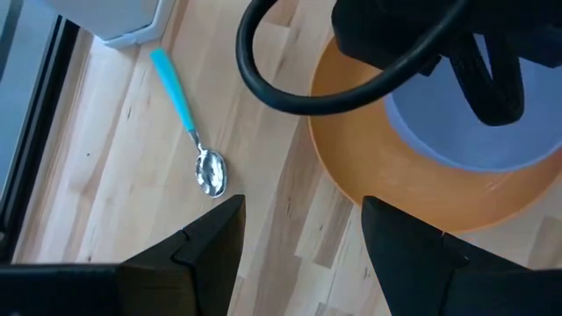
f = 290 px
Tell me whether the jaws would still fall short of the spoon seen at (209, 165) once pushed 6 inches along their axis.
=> yep
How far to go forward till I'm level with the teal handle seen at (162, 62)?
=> roughly 26.9 centimetres
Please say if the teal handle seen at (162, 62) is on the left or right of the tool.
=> left
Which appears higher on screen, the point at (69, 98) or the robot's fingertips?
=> the point at (69, 98)
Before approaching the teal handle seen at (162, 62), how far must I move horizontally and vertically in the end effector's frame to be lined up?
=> left 15.9 centimetres and up 5.0 centimetres
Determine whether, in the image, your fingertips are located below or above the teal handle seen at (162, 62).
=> below
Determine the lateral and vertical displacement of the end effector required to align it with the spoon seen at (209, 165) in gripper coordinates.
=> left 9.9 centimetres and down 6.6 centimetres
